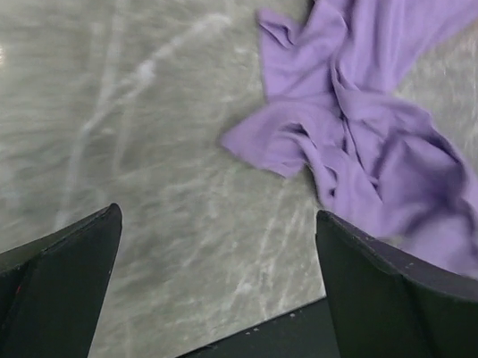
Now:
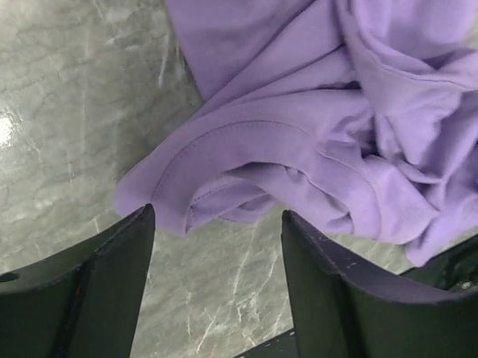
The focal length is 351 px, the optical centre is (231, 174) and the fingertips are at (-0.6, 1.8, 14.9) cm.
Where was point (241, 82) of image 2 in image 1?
[286, 96]
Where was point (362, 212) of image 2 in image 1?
[343, 193]
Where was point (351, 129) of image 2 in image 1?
[335, 139]
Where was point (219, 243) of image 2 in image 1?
[259, 204]
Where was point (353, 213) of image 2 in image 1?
[337, 190]
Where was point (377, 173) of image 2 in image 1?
[352, 164]
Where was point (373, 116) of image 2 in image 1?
[345, 134]
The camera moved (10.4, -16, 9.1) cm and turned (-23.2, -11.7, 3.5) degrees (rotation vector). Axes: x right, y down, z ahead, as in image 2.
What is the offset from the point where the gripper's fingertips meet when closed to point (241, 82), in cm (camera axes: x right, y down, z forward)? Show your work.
Same point in image 1: (286, 96)
Lens distortion: small
Corrected for the turn = (286, 96) rotated by (23.2, 11.7, -3.5) degrees = (373, -98)
Parallax in y = -98 − 82 = -180 px
Pixels from centre = -98 − 174 = -272 px
Depth = (focal length × move down − pixels from centre × move ahead) ÷ parallax = (351 × (-16) − (-272) × 9.1) ÷ (-180) = (-5616 − (-2475.2)) ÷ (-180) = -3140.8 ÷ (-180) = 17.4 cm
Right of the camera = (x − centre x) × depth ÷ focal length = (241 − 231) × 17.4 ÷ 351 = 0.5 cm
Down from the camera = (y − centre y) × depth ÷ focal length = (82 − 174) × 17.4 ÷ 351 = -4.6 cm
Offset = (right, down, depth) − fingertips = (0.5, -4.6, 17.4) − (-0.6, 1.8, 14.9) = (1.1, -6.4, 2.5) cm
Between the fingers? no
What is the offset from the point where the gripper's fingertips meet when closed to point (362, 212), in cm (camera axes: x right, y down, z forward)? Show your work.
Same point in image 1: (343, 193)
Lens distortion: small
Corrected for the turn = (343, 193) rotated by (23.2, 11.7, -3.5) degrees = (438, 29)
Parallax in y = 29 − 212 = -183 px
Pixels from centre = 29 − 174 = -145 px
Depth = (focal length × move down − pixels from centre × move ahead) ÷ parallax = (351 × (-16) − (-145) × 9.1) ÷ (-183) = (-5616 − (-1319.5)) ÷ (-183) = -4296.5 ÷ (-183) = 23.5 cm
Right of the camera = (x − centre x) × depth ÷ focal length = (362 − 231) × 23.5 ÷ 351 = 8.8 cm
Down from the camera = (y − centre y) × depth ÷ focal length = (212 − 174) × 23.5 ÷ 351 = 2.5 cm
Offset = (right, down, depth) − fingertips = (8.8, 2.5, 23.5) − (-0.6, 1.8, 14.9) = (9.4, 0.7, 8.6) cm
Between the fingers? no
